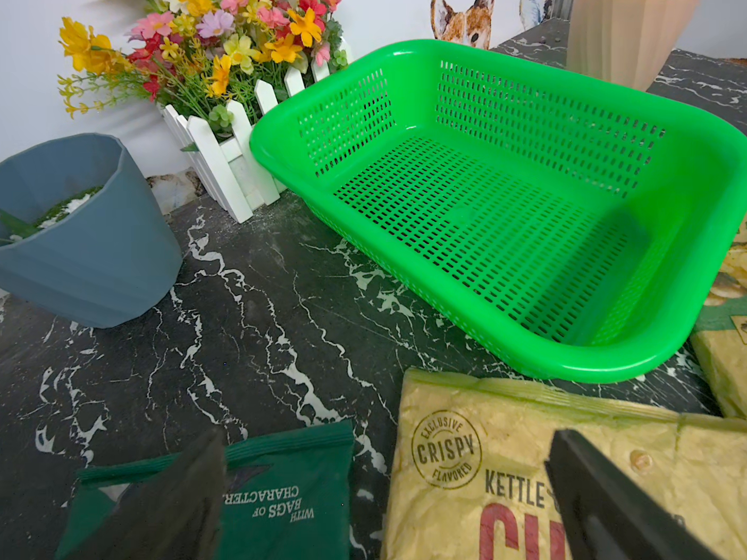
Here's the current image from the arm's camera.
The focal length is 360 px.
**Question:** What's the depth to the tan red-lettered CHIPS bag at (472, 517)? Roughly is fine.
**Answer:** roughly 21 centimetres

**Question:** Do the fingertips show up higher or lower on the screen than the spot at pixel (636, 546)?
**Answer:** higher

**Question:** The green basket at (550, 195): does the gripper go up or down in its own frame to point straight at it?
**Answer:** down

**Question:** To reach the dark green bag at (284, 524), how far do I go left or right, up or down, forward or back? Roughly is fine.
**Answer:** left by 6 centimetres, then down by 15 centimetres, then forward by 6 centimetres

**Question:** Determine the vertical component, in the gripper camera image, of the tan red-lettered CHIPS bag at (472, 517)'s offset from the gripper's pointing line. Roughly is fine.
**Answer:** down by 14 centimetres

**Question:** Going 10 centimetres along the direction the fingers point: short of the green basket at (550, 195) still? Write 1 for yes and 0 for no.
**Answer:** 1

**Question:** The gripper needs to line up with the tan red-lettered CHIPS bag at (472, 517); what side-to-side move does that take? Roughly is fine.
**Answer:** right by 5 centimetres

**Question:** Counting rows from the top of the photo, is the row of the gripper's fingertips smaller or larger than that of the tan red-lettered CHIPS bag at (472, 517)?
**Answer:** smaller

